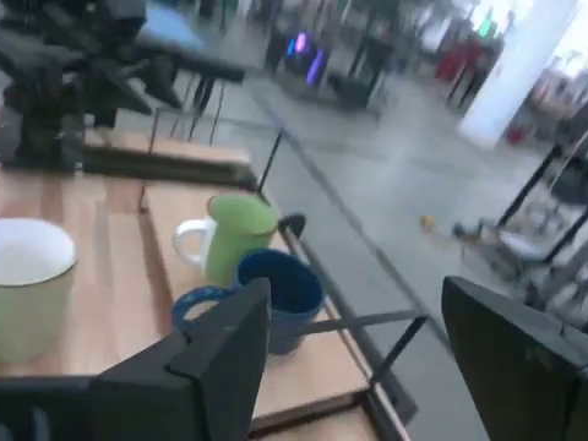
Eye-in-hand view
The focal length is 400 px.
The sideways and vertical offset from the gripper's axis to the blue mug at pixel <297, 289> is 3.7 cm to the left and 18.8 cm down.
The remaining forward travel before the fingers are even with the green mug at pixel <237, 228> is 33.1 cm.
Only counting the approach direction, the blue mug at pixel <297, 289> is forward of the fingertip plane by 32.2 cm.
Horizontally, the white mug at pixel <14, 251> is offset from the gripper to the left.
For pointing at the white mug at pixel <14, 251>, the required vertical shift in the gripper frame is down.
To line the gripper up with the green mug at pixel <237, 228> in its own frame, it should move 10.5 cm to the left and 11.3 cm down.
